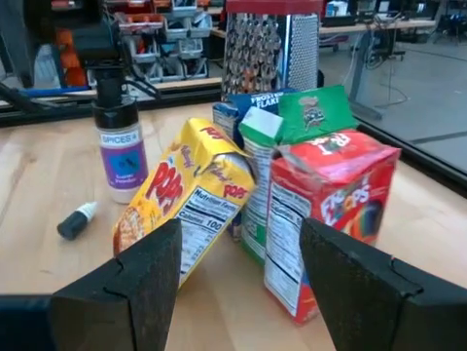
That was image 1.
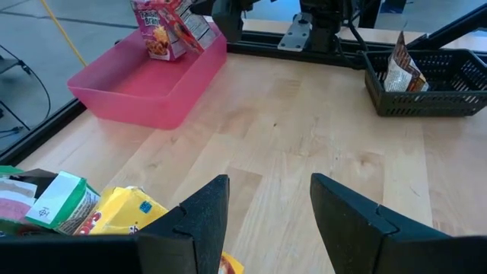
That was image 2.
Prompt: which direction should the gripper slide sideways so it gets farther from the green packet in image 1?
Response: left

